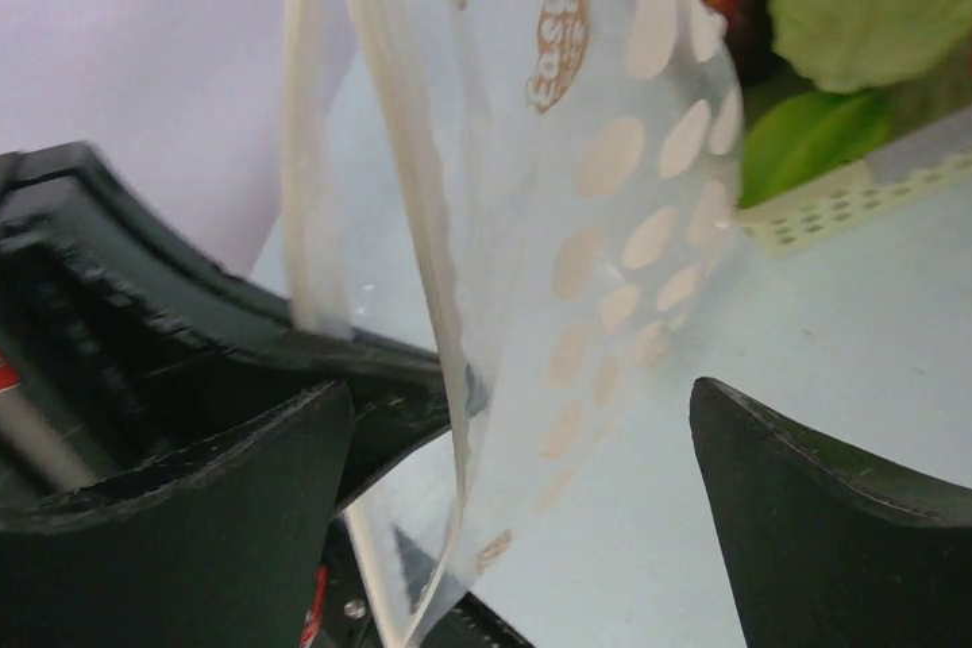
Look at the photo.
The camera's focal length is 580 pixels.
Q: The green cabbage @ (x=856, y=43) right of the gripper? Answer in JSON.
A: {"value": true}
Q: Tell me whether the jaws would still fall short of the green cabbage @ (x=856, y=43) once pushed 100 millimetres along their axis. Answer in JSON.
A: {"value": true}
